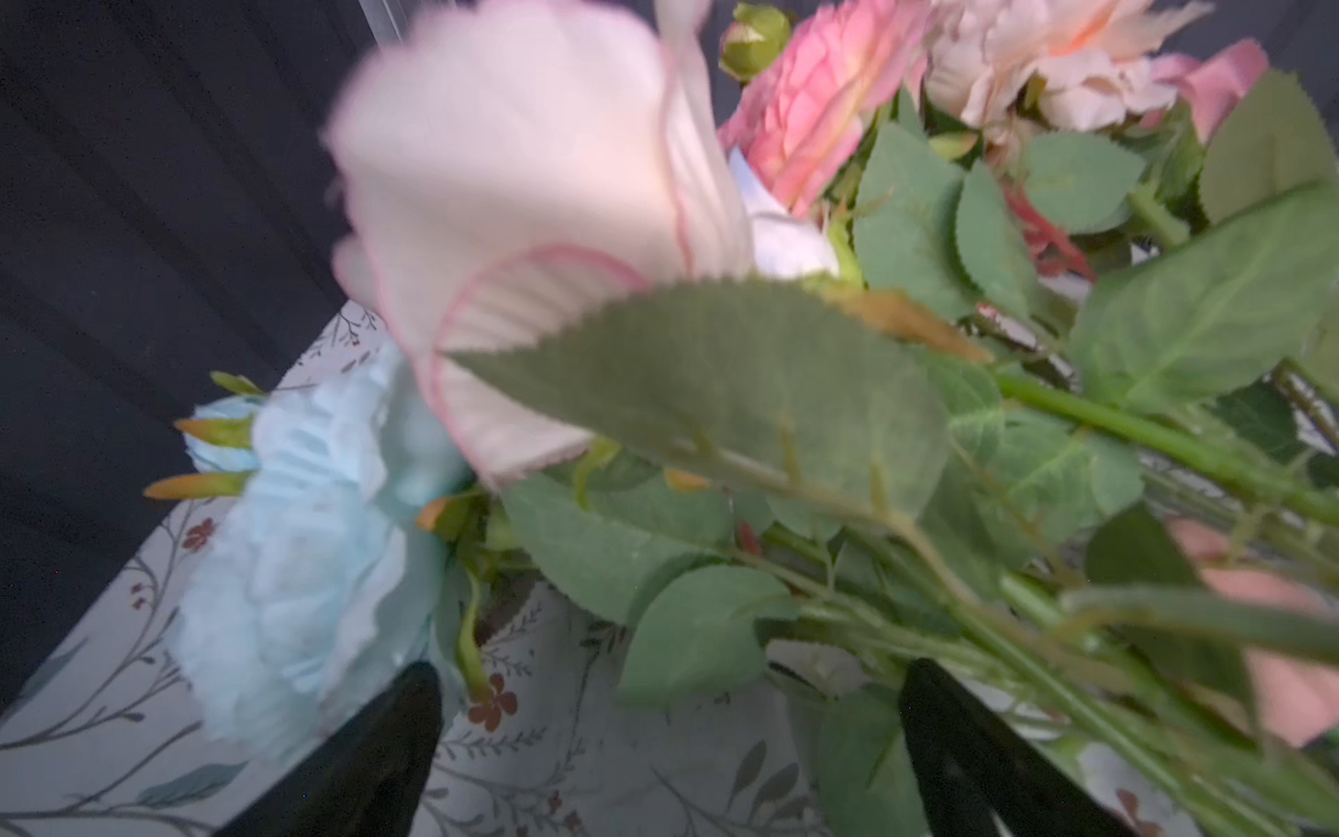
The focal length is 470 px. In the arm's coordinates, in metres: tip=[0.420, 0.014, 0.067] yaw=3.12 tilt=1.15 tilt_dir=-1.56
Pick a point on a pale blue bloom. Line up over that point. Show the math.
Pale blue bloom: at (304, 566)
Spot straight below the gripper: (667, 694)
Offset right in the image ≈ -0.062 m
Offset up in the image ≈ 0.015 m
Image right, in the arm's axes = (cos(yaw), sin(yaw)) = (cos(3.12), sin(3.12)) = (-1.000, 0.022)
Image up, in the arm's axes = (-sin(yaw), cos(yaw)) = (-0.022, -1.000)
Move = offset right · image right + offset up · image up = -0.062 · (-1.000, 0.022) + 0.015 · (-0.022, -1.000) = (0.062, -0.016) m
New position = tip + move = (0.420, 0.014) + (0.062, -0.016) = (0.482, -0.002) m
Length of the move = √(0.062² + (-0.016)²) = 0.064 m
Lined up before the move (within 0.02 m)? 0.064 ≥ 0.02, so no
